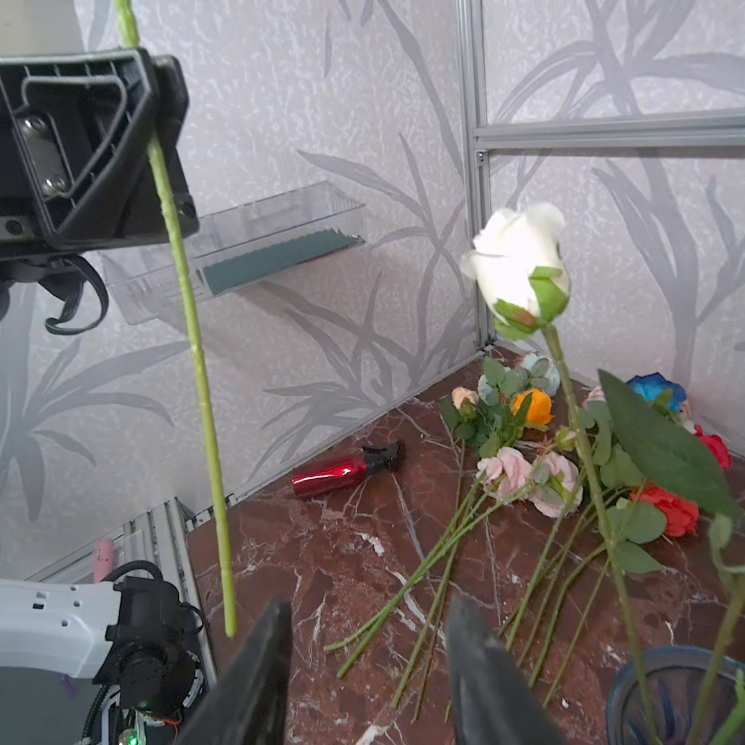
Input: Sliding the white rose @ 518,236 straight sideways out of the frame, which way is the shorter trip, left or right?
Output: right
Input: To push the white rose @ 518,236 off the nearer of the photo's left and right edges, which side of it do I poke, left or right?
Output: left
